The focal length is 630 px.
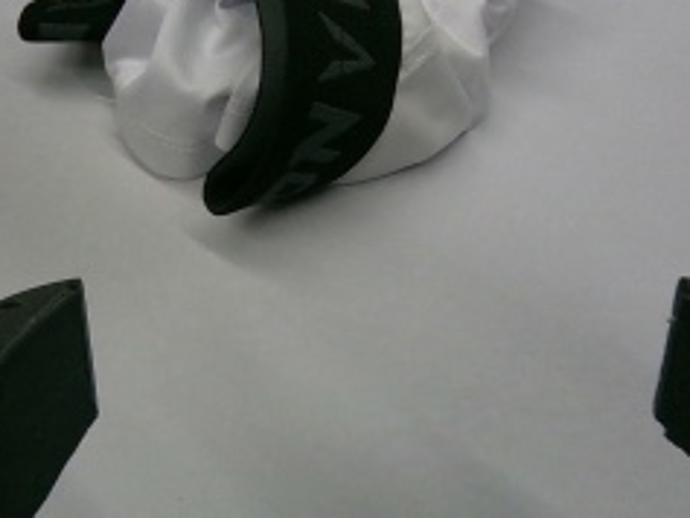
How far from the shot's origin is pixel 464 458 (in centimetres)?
13.4

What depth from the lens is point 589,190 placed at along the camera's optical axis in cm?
19.2

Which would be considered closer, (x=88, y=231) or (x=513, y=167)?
(x=88, y=231)

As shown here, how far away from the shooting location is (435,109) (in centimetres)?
18.8

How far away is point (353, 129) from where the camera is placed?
0.530 feet

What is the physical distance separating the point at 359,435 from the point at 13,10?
0.743 ft

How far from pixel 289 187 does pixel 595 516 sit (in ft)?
0.331

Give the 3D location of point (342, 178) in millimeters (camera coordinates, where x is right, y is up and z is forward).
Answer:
(-1, 23, 184)

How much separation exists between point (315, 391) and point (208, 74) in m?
0.089

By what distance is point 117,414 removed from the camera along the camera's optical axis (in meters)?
0.136

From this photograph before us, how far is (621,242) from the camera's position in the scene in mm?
178

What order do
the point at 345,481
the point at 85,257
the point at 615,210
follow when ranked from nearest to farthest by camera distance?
1. the point at 345,481
2. the point at 85,257
3. the point at 615,210

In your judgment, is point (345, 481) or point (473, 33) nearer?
point (345, 481)

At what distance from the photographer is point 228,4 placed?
0.175m

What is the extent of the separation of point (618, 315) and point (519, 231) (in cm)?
3.5

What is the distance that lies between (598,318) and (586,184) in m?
0.051

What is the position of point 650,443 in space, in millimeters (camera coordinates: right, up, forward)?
(66, -40, 138)

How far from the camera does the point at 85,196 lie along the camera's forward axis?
0.594 feet

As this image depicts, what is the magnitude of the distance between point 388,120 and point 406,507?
9.6 cm

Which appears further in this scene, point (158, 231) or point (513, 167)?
point (513, 167)

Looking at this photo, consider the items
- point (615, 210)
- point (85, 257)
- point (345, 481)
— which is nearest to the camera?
point (345, 481)

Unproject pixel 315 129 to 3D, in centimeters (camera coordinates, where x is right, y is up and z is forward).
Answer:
(-0.7, 3.1, 15.3)

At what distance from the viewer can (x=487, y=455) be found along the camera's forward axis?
0.135 m
